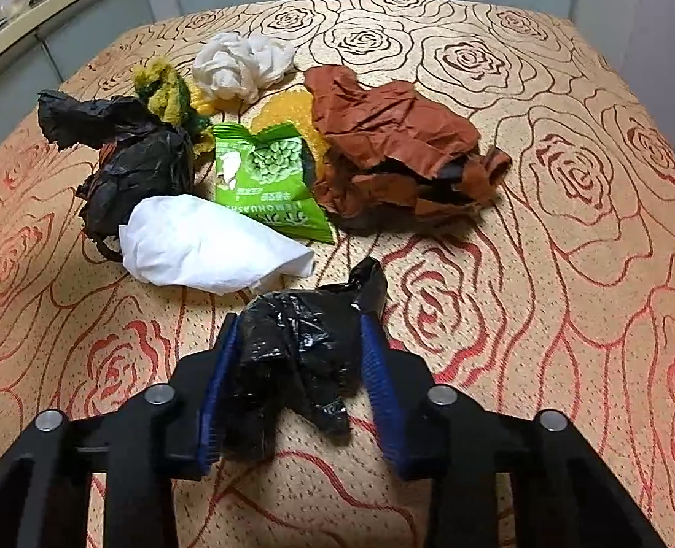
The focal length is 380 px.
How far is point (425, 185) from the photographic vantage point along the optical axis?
13.8 centimetres

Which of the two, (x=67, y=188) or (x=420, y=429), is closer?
(x=420, y=429)

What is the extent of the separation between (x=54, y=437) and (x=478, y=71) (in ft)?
1.059

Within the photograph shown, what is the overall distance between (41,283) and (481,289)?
23.1 cm

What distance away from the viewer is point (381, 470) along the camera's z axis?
116 millimetres

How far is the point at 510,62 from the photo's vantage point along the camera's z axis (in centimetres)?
26.1

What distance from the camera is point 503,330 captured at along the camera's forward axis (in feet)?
0.461

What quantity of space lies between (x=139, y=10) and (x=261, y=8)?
64.9cm

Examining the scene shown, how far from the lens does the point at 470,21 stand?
320 mm

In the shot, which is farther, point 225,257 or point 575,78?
point 575,78

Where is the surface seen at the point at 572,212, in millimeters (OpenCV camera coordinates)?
(124, -28, 169)

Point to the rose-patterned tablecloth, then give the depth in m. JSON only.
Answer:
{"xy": [581, 210], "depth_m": 0.169}

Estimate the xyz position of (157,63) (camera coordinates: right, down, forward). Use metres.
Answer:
(-0.098, -0.114, 0.167)

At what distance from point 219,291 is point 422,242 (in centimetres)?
9.0

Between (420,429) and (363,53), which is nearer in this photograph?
(420,429)

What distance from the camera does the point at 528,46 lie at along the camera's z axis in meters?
0.280

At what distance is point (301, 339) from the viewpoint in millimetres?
113

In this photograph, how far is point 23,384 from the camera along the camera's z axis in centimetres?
13.5
